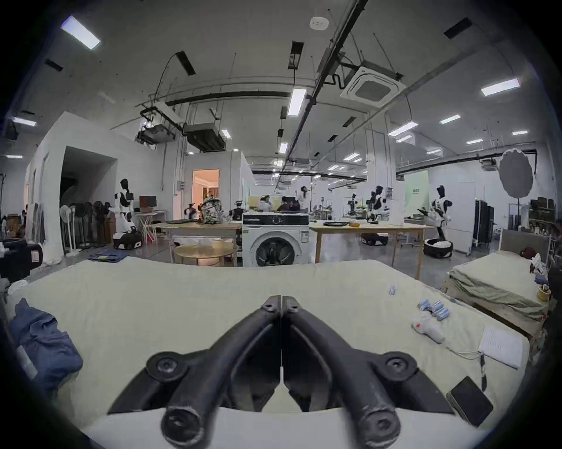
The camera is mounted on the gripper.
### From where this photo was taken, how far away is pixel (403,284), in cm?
~62.3 centimeters.

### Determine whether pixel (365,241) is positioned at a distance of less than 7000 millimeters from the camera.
Yes.

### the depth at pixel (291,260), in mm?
~1529 millimeters.

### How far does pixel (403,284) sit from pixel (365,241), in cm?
~380.5 centimeters.

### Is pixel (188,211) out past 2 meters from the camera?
Yes.

